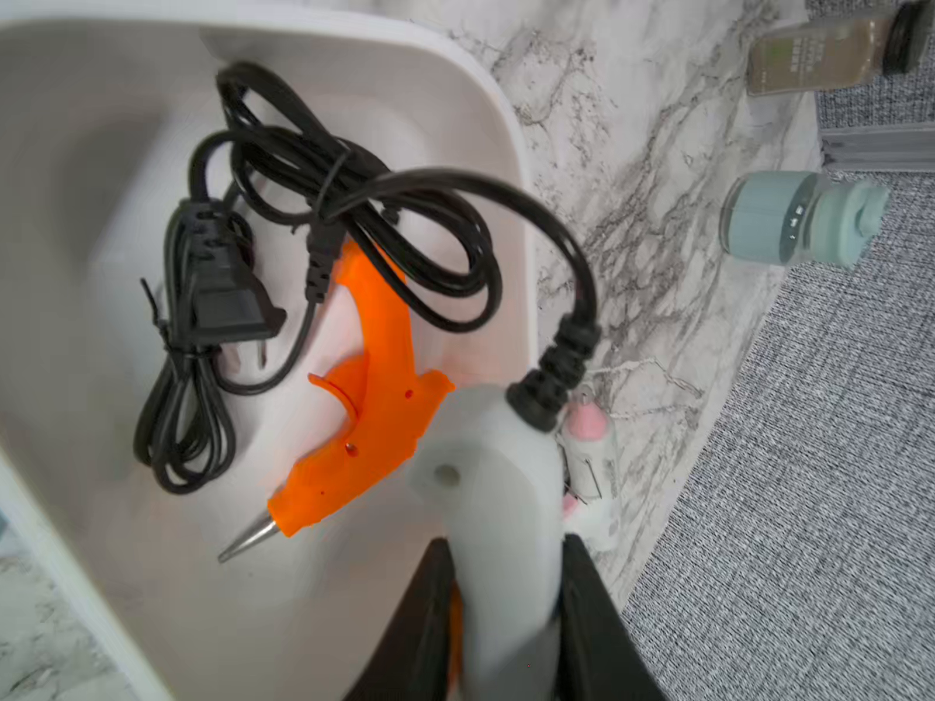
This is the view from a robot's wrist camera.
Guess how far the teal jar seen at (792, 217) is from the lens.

around 34.1 centimetres

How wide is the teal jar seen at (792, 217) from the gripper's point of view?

around 7.8 centimetres

